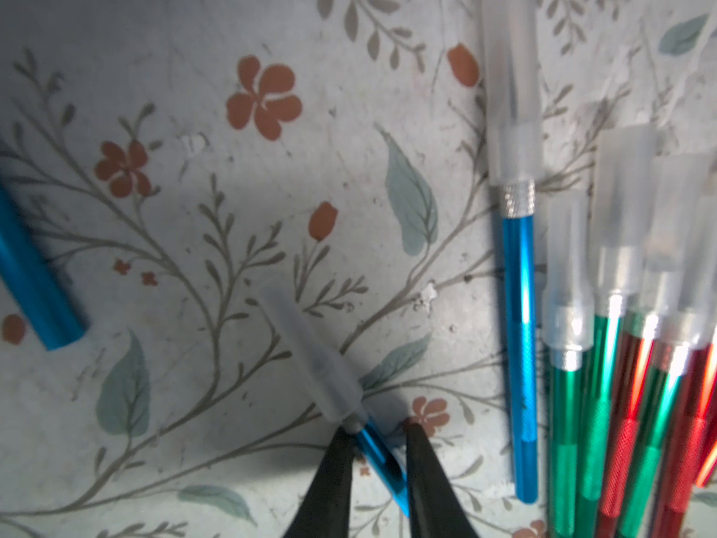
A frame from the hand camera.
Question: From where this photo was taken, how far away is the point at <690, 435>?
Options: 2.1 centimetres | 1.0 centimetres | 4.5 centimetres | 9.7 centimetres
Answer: 9.7 centimetres

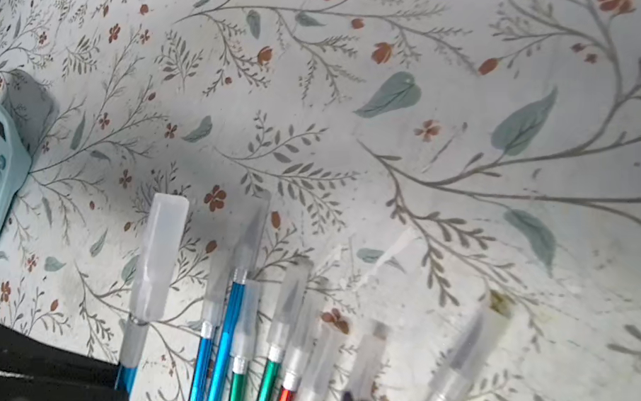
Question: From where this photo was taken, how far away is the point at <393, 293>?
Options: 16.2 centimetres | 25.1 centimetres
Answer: 25.1 centimetres

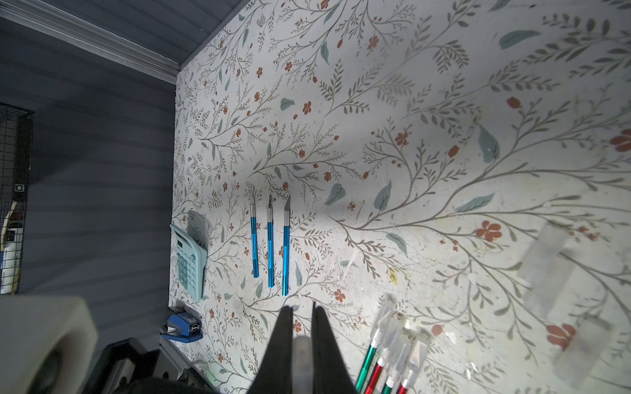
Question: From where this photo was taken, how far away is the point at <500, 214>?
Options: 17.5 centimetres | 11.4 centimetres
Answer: 17.5 centimetres

